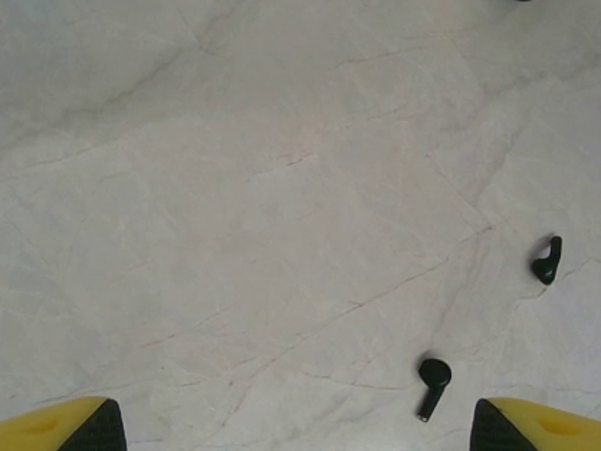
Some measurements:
Prompt: Of the spot at pixel (19, 443) and the spot at pixel (304, 331), which lies nearer to the camera?
Response: The spot at pixel (19, 443).

Prompt: Give me the depth of the spot at pixel (222, 6). Measure in millimetres. Roughly is fine.
Response: 275mm.

Prompt: Need depth of the spot at pixel (214, 150) from the camera. Measure in millimetres. Roughly is fine.
Response: 268mm.

Prompt: Find the depth of the spot at pixel (250, 253). Measure in millimetres. Roughly is fine.
Response: 271mm.

Prompt: Tell me how far into the scene the spot at pixel (387, 221) sits, measured from the camera. Measure in millimetres. Roughly is fine.
Response: 302mm.

Prompt: Quick one: depth of the spot at pixel (325, 395)? Measure in millimetres. Roughly is fine.
Response: 280mm.

Prompt: Kindly provide the distance between the spot at pixel (325, 395) and the spot at pixel (222, 6). Measure in millimetres. Roughly is fine.
Response: 199mm.

